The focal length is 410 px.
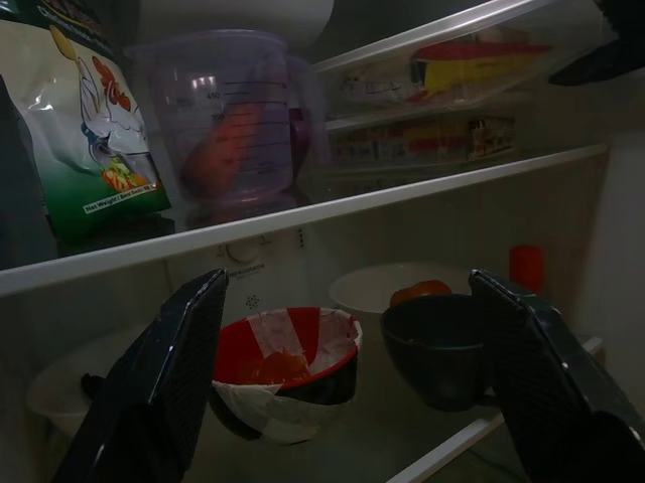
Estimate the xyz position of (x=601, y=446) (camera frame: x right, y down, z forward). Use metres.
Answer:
(0.043, 0.033, 0.063)

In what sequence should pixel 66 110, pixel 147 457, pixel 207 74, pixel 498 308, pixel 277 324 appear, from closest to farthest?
pixel 147 457, pixel 498 308, pixel 66 110, pixel 207 74, pixel 277 324

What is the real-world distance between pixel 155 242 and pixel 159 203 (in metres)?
0.072

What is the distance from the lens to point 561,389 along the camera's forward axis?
6.8 cm

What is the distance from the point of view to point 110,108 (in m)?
0.207

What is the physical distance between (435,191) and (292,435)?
171mm

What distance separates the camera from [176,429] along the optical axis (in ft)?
0.231

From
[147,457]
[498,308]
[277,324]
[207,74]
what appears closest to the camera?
[147,457]

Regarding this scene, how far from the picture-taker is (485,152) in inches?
14.37

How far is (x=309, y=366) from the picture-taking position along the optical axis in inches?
13.93

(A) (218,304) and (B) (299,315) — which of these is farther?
(B) (299,315)

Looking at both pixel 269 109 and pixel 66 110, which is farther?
pixel 269 109

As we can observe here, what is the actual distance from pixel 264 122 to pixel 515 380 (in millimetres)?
229

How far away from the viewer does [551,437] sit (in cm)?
7.1

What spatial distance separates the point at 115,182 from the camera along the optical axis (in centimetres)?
18.6

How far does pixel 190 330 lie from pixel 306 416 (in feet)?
0.635

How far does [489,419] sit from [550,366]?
233 mm

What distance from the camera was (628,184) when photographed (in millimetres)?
338

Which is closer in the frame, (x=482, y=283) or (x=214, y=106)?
(x=482, y=283)

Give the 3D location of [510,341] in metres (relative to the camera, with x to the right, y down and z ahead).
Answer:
(0.038, 0.022, 0.084)

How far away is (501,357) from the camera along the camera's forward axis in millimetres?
88

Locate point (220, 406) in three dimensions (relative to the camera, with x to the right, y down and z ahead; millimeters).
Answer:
(-66, 106, 255)

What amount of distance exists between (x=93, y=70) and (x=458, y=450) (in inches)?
11.90
